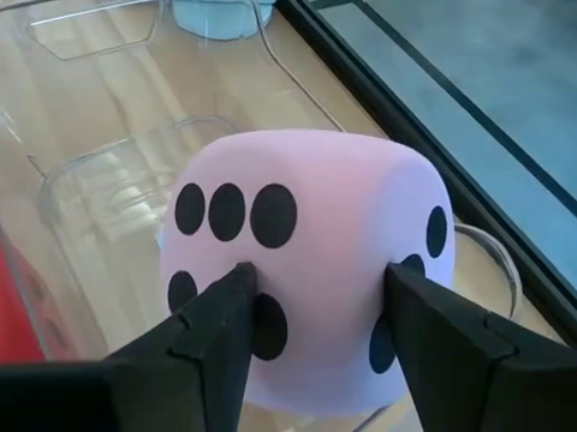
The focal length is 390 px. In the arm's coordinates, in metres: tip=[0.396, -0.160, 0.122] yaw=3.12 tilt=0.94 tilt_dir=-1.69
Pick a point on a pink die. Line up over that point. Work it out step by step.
Pink die: at (317, 204)
Spot straight below the gripper: (325, 280)
Error right in the image ≈ -0.005 m
Error up in the image ≈ 0.012 m
Image right, in the arm's axes = (cos(yaw), sin(yaw)) = (cos(3.12), sin(3.12)) = (-1.000, 0.022)
Image up, in the arm's axes = (-sin(yaw), cos(yaw)) = (-0.022, -1.000)
Move = error right × image right + error up × image up = -0.005 × (-1.000, 0.022) + 0.012 × (-0.022, -1.000) = (0.005, -0.012) m
Goal = tip + move = (0.396, -0.160) + (0.005, -0.012) = (0.401, -0.172) m
Distance to move = √(0.005² + (-0.012)²) = 0.013 m
Lined up already (within 0.02 m)? 0.013 < 0.02, so yes
